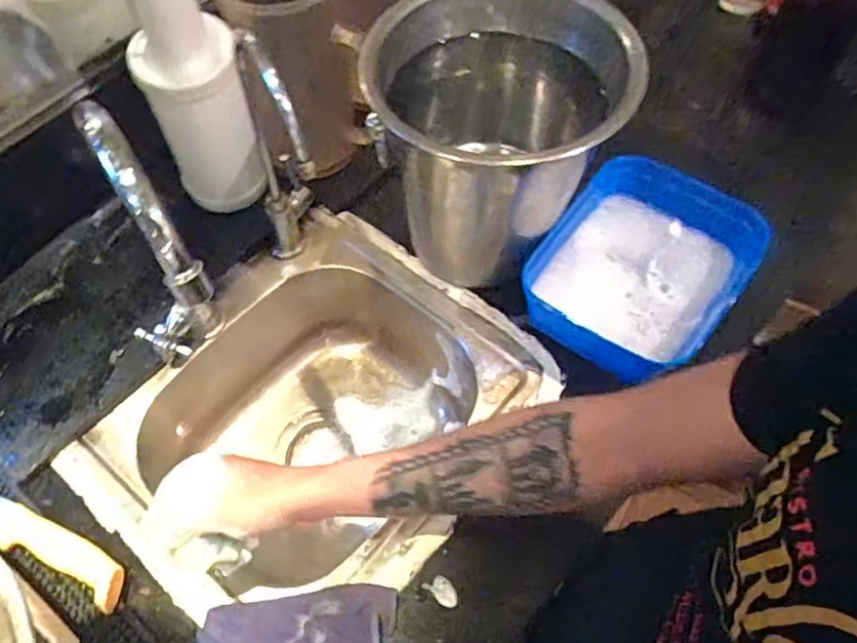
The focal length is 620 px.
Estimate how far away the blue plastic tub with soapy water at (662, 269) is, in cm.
59.0
